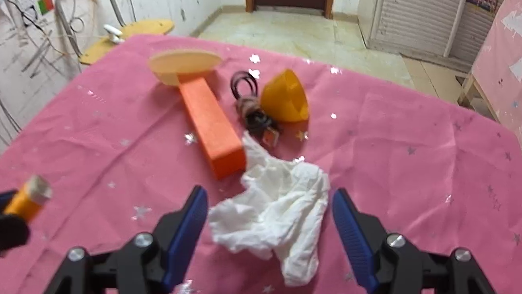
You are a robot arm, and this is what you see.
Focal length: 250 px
Does the yellow bin near <284, 101> have a width larger than 21 mm? Reply YES or NO.
YES
Work out how far the pink star-printed cloth near <443, 177> is from the yellow bin near <284, 101>. In mm, please.
around 146 mm
